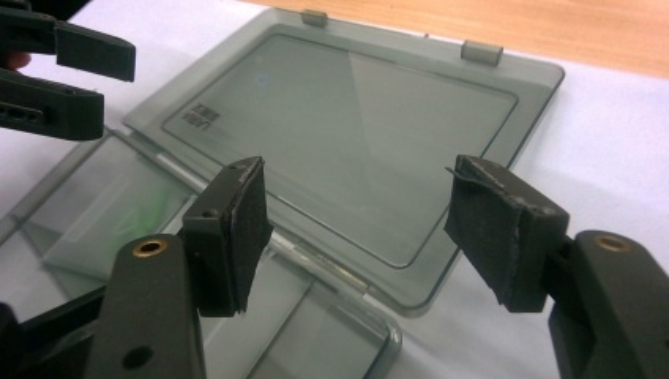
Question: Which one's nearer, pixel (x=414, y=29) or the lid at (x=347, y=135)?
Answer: lid at (x=347, y=135)

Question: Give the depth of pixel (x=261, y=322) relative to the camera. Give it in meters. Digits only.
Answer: 0.150

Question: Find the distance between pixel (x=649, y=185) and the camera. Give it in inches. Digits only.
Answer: 5.2

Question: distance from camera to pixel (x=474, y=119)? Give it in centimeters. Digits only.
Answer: 17.0

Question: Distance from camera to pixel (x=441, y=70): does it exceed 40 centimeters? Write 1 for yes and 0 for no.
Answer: 0

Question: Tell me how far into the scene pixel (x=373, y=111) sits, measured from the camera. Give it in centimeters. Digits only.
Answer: 19.1

